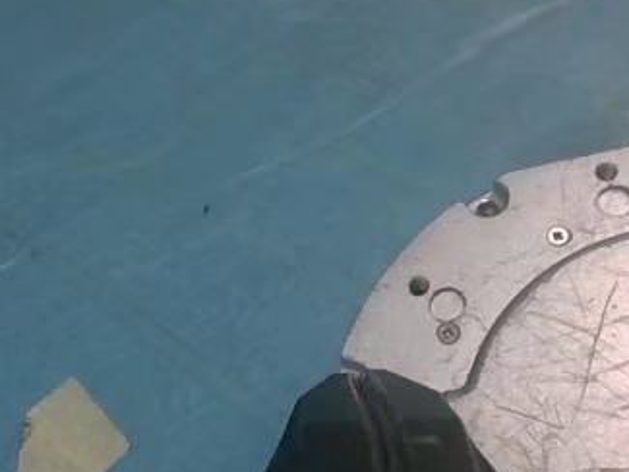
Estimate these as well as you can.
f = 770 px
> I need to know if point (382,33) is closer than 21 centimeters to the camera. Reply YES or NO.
NO
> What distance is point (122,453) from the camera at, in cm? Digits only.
14.6
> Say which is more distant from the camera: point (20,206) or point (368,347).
point (20,206)
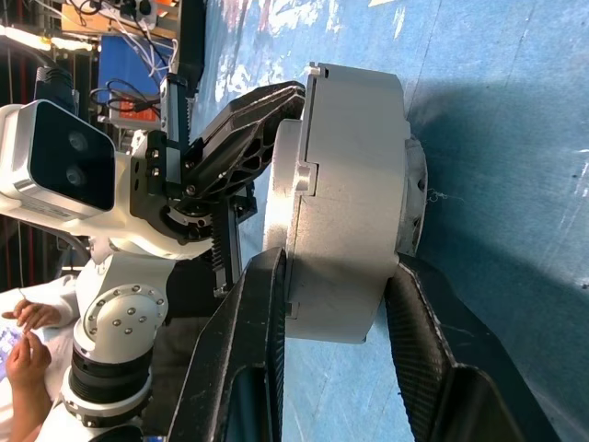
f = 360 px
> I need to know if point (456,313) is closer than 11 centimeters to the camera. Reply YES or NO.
YES
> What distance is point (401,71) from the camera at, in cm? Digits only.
14.3
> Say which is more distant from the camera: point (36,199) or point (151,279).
point (151,279)
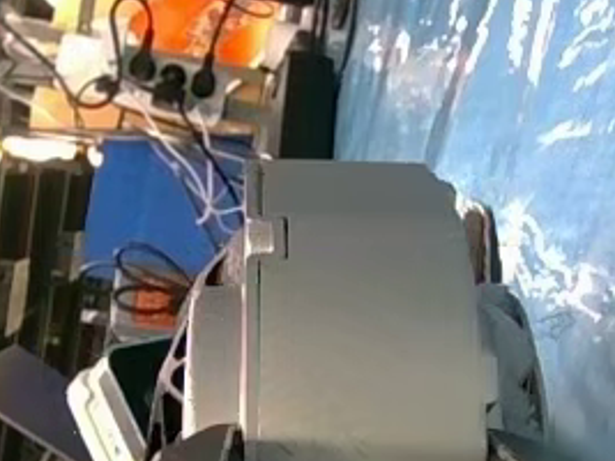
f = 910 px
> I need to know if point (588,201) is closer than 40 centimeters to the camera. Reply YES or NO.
YES
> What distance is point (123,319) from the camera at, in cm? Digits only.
85.7
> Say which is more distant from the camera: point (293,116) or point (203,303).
point (293,116)
